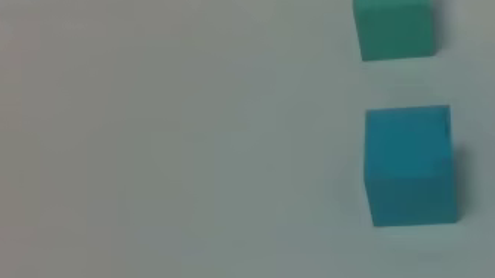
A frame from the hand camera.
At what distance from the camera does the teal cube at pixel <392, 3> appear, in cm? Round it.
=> Roughly 44 centimeters.
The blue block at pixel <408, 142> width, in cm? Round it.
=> Roughly 4 centimeters.
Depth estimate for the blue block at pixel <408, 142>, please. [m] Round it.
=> Roughly 0.38 meters.
